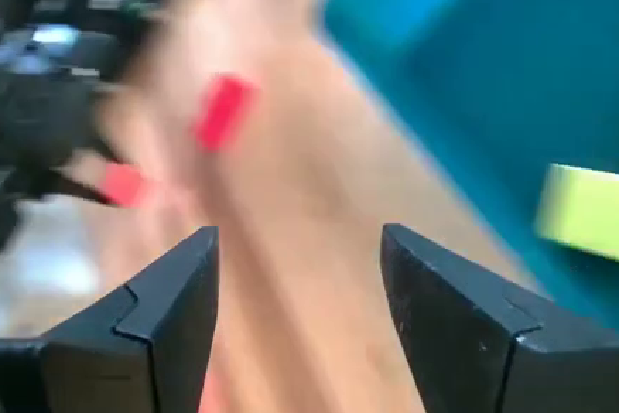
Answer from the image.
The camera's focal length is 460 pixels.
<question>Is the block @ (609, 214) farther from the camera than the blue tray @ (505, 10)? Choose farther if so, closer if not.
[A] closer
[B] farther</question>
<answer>[A] closer</answer>
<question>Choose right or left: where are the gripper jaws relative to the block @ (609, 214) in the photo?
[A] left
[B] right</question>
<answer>[A] left</answer>
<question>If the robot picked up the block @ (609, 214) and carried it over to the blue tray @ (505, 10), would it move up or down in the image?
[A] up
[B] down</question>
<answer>[A] up</answer>
